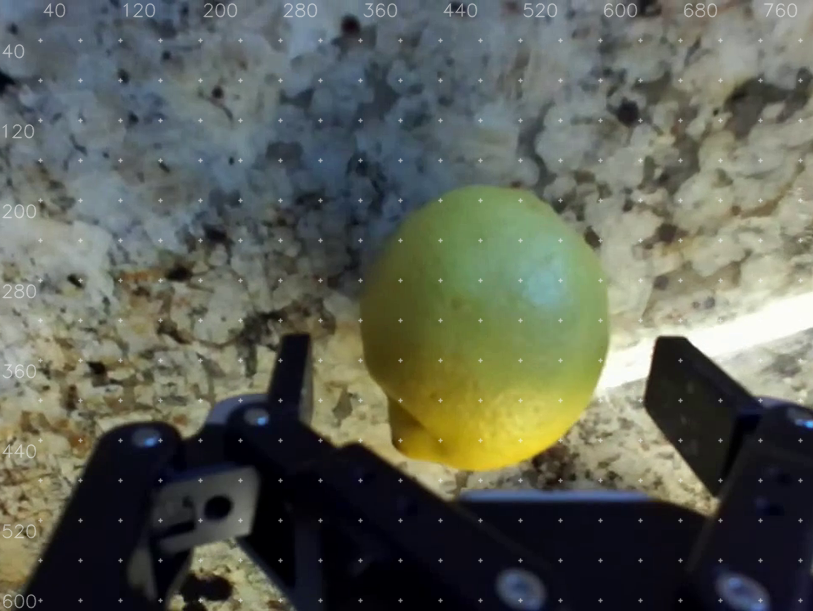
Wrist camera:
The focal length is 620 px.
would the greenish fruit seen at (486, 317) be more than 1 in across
Yes
